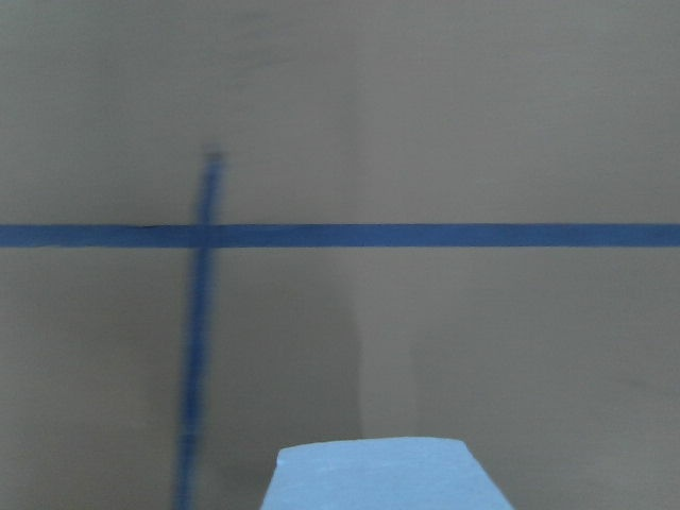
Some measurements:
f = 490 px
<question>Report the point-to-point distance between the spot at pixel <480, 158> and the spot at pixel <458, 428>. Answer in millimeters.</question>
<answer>Looks like 113 mm.</answer>
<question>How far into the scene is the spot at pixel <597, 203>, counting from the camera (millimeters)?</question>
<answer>205 mm, roughly.</answer>
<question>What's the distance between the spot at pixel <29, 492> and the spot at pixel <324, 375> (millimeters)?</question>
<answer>It comes to 135 mm.</answer>
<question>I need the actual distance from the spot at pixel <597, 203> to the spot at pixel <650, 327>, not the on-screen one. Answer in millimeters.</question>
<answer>Around 56 mm, point to point.</answer>
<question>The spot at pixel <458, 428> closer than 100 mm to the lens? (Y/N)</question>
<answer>N</answer>
